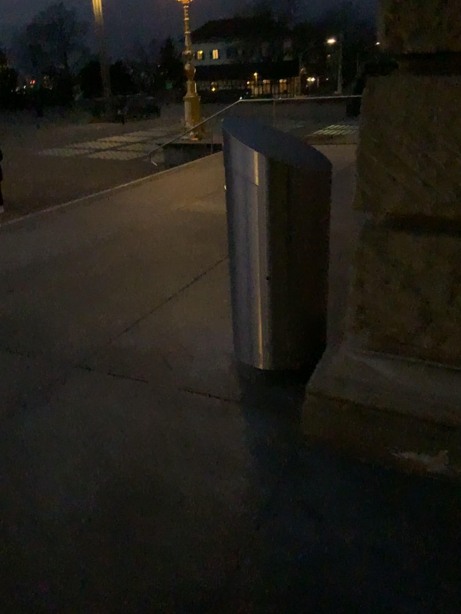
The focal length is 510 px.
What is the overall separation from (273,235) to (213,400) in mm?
853

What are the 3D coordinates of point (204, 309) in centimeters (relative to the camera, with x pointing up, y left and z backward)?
(-2, 18, -346)

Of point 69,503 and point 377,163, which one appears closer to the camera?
point 377,163

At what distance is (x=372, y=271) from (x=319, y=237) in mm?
503

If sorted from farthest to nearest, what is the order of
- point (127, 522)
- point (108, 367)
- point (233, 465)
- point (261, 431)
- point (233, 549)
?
point (108, 367) > point (261, 431) > point (233, 465) > point (127, 522) > point (233, 549)

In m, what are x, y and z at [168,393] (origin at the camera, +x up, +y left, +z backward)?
(-0.43, 0.31, -2.57)

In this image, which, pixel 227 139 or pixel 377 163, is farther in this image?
pixel 227 139

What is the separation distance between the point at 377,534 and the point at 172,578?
0.70 m

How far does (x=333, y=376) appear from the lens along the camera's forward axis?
2.11 m

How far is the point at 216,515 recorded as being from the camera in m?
1.85

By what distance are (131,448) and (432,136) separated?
5.49 feet

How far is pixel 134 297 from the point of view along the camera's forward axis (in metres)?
3.69

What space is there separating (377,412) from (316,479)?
0.35 m

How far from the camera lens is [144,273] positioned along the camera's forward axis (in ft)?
13.5

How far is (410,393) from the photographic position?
6.47 feet

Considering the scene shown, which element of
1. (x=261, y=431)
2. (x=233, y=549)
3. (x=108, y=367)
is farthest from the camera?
(x=108, y=367)

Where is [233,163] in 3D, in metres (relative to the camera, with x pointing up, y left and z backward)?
(0.64, -0.01, -2.28)

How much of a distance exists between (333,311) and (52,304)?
7.00 feet

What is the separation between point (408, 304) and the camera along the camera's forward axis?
1908 millimetres

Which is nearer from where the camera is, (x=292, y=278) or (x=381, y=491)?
(x=381, y=491)

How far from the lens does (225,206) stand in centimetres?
236

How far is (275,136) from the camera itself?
7.60 feet

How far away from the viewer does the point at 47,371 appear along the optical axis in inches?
111
